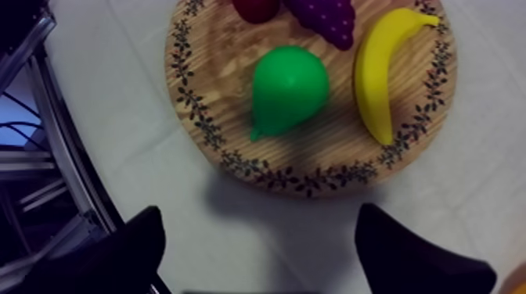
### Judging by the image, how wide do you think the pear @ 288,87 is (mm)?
Approximately 62 mm.

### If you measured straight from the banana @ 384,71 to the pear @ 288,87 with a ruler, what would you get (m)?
Approximately 0.087 m.

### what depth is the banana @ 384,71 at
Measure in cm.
I'd estimate 24.4 cm.

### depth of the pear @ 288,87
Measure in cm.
It's 23.4 cm away.

